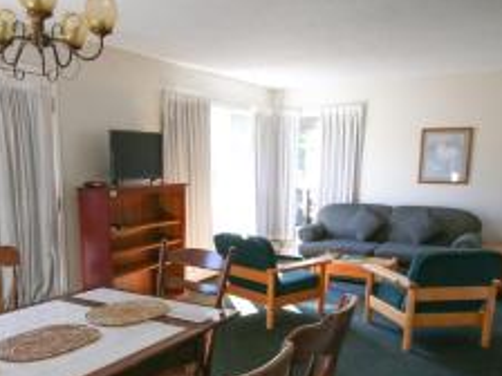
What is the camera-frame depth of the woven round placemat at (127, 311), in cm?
206.9
